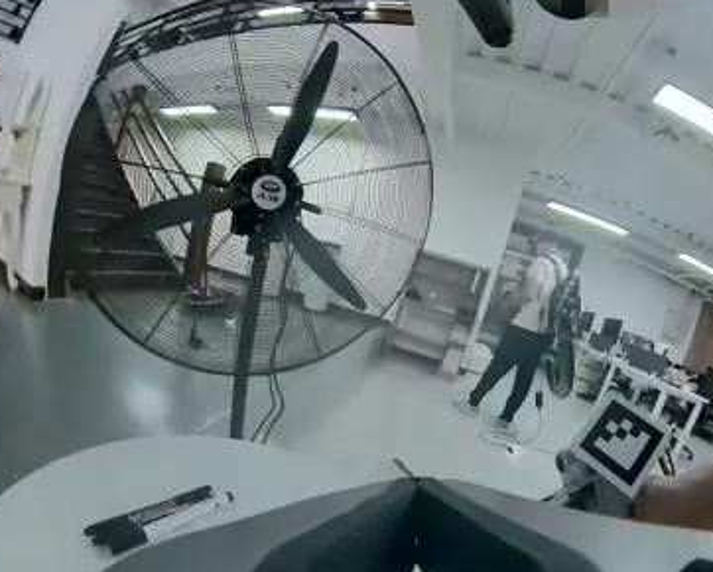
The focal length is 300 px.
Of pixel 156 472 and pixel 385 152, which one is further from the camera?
pixel 385 152

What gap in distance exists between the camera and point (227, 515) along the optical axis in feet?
0.846

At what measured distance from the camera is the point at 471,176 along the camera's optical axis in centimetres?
310.0

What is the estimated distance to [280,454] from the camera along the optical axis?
367 millimetres

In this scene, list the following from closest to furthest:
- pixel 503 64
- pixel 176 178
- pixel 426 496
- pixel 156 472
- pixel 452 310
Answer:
pixel 426 496
pixel 156 472
pixel 176 178
pixel 503 64
pixel 452 310

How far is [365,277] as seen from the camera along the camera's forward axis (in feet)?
2.419

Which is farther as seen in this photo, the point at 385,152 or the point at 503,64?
the point at 503,64

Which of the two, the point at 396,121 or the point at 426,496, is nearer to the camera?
the point at 426,496

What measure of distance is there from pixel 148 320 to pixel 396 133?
0.673 meters

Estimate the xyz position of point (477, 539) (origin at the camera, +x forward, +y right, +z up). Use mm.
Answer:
(56, 29, -66)

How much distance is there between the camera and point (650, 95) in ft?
4.829

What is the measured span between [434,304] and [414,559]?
10.361 feet

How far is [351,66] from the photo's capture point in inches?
22.44

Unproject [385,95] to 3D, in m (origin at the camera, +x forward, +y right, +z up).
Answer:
(0.623, 0.051, 0.431)

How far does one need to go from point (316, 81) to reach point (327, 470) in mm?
683

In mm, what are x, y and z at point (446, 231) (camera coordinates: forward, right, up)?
(3115, 955, 606)

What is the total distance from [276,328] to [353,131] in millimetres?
484

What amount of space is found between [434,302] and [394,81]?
270.6 centimetres

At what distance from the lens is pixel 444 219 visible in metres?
3.124

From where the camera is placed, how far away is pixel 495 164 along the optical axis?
120.42 inches

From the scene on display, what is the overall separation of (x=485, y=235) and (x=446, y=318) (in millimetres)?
1020

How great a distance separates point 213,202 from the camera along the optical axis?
56.9 cm

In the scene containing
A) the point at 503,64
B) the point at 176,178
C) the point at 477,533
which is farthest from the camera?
the point at 503,64
